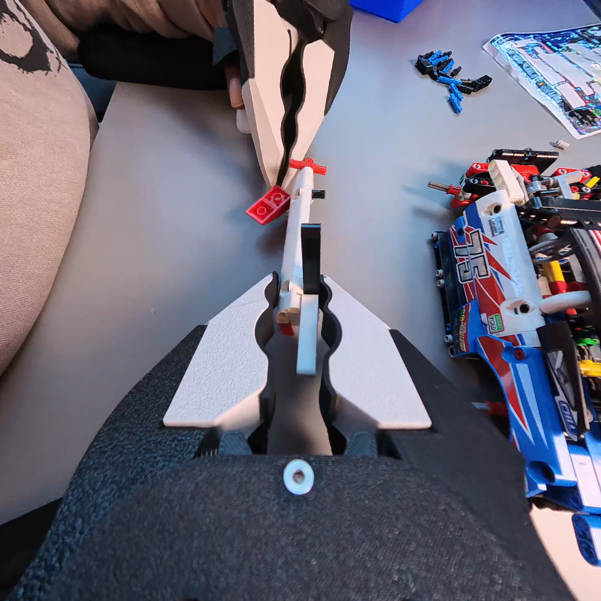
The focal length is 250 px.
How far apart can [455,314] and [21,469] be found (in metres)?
0.27

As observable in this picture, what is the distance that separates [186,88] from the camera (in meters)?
0.26

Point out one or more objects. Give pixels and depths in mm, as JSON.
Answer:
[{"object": "instruction booklet", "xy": [559, 74], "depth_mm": 266}, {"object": "red plate", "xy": [268, 206], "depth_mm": 176}]

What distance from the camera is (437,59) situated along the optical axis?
0.28 m

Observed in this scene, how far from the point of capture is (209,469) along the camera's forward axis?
1.98 inches

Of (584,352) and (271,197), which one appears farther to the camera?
(271,197)

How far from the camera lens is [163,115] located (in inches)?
9.59

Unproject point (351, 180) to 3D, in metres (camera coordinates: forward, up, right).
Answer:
(0.218, 0.104, 0.044)

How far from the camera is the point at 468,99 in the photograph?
26.1cm

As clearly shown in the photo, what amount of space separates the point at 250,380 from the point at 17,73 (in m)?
0.27

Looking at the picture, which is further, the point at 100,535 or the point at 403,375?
the point at 403,375

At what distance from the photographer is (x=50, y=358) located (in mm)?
158

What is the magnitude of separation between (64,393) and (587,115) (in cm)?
49.7

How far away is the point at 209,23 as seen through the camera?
0.22m

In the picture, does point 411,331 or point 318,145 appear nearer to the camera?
point 411,331

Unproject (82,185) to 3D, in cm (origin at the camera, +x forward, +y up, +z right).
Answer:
(20.0, 9.1, -17.3)

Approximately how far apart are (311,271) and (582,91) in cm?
37.3

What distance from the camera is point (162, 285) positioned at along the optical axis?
7.02 inches
